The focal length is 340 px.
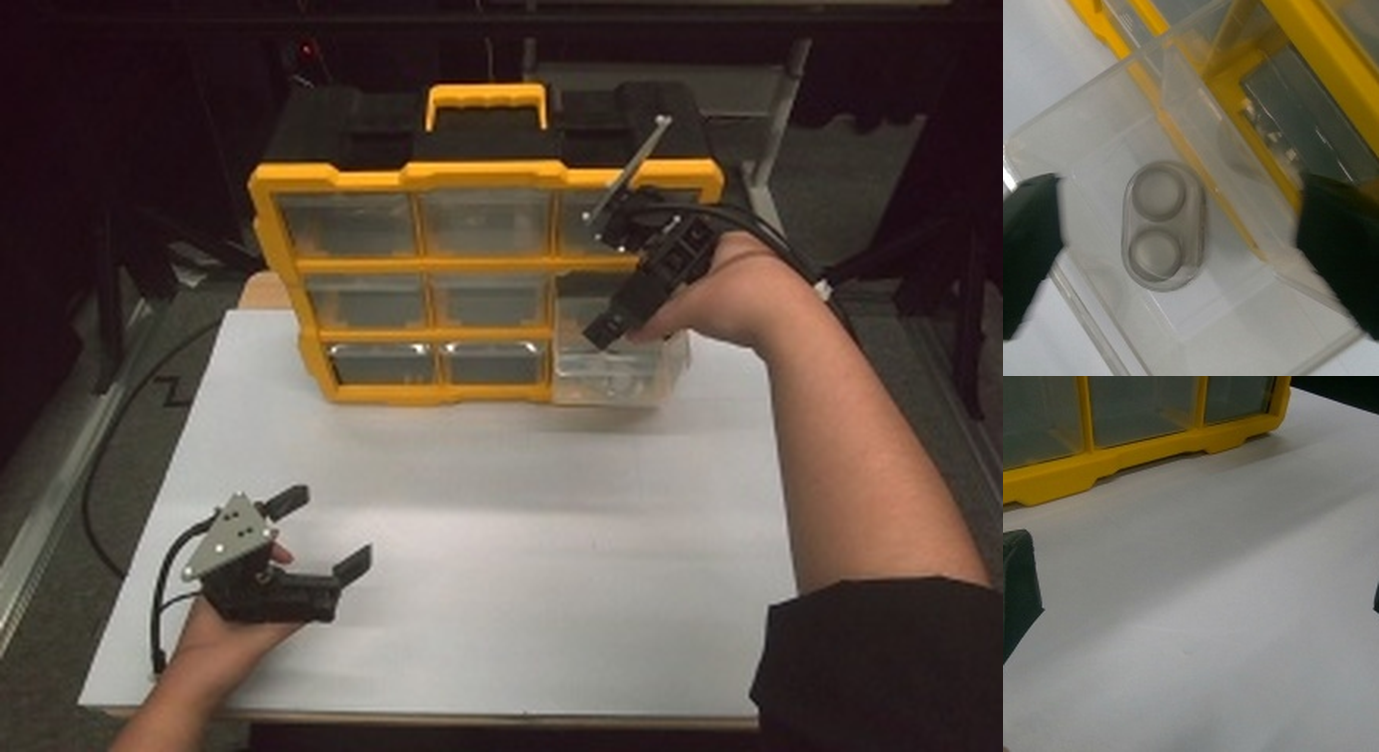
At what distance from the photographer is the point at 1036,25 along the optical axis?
0.993ft

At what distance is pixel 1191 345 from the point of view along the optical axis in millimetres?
301

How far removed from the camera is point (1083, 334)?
0.285m

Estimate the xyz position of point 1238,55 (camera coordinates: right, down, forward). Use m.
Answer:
(0.026, -0.074, 0.195)

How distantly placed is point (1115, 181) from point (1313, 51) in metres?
0.210

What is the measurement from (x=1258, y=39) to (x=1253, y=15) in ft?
0.121

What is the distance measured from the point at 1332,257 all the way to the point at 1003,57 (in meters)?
0.322

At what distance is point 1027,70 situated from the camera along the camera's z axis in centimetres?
29.7

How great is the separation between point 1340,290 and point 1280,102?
0.142 meters

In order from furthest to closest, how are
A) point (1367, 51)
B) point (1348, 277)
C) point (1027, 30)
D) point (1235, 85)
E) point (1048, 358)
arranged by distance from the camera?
point (1027, 30), point (1048, 358), point (1235, 85), point (1367, 51), point (1348, 277)

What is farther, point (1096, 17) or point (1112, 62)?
point (1112, 62)

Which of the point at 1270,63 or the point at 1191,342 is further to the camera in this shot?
the point at 1191,342

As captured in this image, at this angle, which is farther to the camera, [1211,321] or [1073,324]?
[1211,321]

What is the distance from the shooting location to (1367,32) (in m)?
0.103

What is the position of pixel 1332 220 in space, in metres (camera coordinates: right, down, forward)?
(0.034, 0.008, 0.088)

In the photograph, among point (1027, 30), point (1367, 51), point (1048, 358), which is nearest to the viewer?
point (1367, 51)

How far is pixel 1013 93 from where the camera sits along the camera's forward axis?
0.293 metres

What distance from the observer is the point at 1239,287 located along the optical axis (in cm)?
31.3

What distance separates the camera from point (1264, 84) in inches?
8.11

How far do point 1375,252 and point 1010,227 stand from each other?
7.6 cm

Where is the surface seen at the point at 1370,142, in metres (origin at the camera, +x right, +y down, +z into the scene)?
(0.056, -0.015, 0.115)

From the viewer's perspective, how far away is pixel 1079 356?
28.2 centimetres

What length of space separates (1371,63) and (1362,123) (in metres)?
0.018
